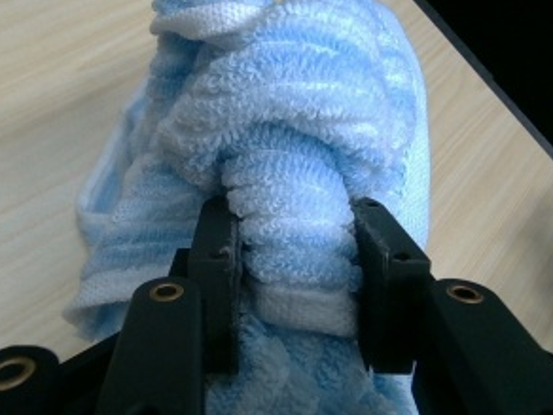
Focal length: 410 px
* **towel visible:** true
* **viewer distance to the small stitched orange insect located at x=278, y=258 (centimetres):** not in the image
